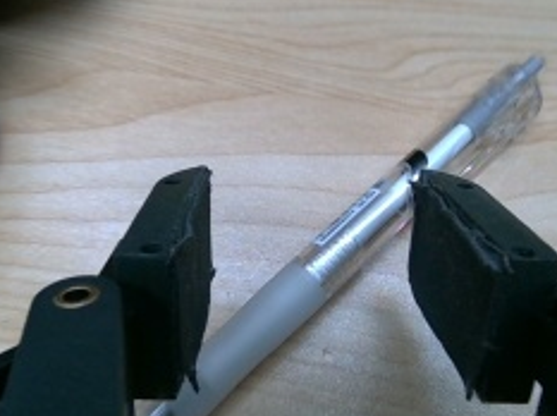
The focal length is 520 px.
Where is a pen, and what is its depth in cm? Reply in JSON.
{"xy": [469, 142], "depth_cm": 13.2}
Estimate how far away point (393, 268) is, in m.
0.122
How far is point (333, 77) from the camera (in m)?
0.157
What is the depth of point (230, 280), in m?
0.122
